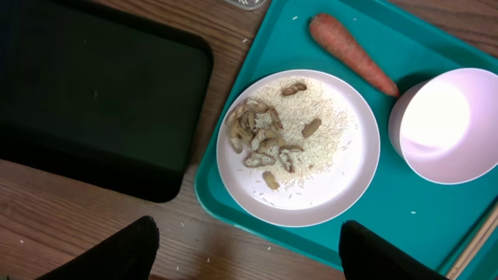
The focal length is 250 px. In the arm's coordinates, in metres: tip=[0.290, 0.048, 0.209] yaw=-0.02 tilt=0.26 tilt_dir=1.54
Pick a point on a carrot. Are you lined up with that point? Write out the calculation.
Carrot: at (331, 34)
Where the gripper would land: (248, 137)
Offset right in the image ≈ 0.082 m
Offset up in the image ≈ 0.109 m
Image right, in the arm's axes = (cos(yaw), sin(yaw)) = (cos(-0.02), sin(-0.02)) = (1.000, -0.020)
Image up, in the arm's axes = (-sin(yaw), cos(yaw)) = (0.020, 1.000)
Move = offset right × image right + offset up × image up = 0.082 × (1.000, -0.020) + 0.109 × (0.020, 1.000) = (0.084, 0.107) m
New position = tip + move = (0.290, 0.048) + (0.084, 0.107) = (0.374, 0.155) m
Distance to move = √(0.084² + 0.107²) = 0.136 m
Lined up (within 0.02 m)? 0.136 ≥ 0.02, so no
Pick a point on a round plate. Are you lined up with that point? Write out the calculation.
Round plate: at (305, 205)
Where the gripper would land: (248, 137)
Offset right in the image ≈ 0.073 m
Offset up in the image ≈ -0.091 m
Image right, in the arm's axes = (cos(yaw), sin(yaw)) = (cos(-0.02), sin(-0.02)) = (1.000, -0.020)
Image up, in the arm's axes = (-sin(yaw), cos(yaw)) = (0.020, 1.000)
Move = offset right × image right + offset up × image up = 0.073 × (1.000, -0.020) + (-0.091) × (0.020, 1.000) = (0.071, -0.092) m
New position = tip + move = (0.290, 0.048) + (0.071, -0.092) = (0.361, -0.044) m
Distance to move = √(0.071² + (-0.092)²) = 0.116 m
Lined up (within 0.02 m)? 0.116 ≥ 0.02, so no
